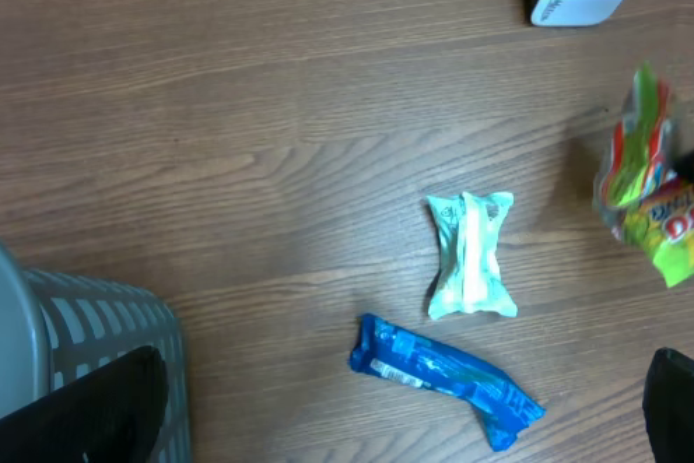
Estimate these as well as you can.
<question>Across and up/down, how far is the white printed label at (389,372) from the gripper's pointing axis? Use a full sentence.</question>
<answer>The in-plane displacement from the gripper axis to the white printed label at (389,372) amounts to 0.3 inches to the left and 9.1 inches down.</answer>
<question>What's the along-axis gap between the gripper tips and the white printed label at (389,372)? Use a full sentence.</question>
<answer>The white printed label at (389,372) lies ahead of the gripper tips, along the gripper axis, by 9.0 inches.</answer>
